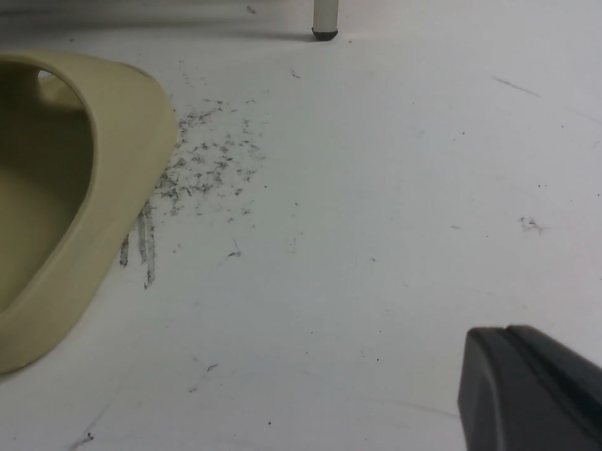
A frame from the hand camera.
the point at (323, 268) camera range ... 30 cm
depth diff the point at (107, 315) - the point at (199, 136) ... -11 cm
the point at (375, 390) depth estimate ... 25 cm
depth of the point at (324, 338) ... 27 cm
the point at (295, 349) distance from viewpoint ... 26 cm
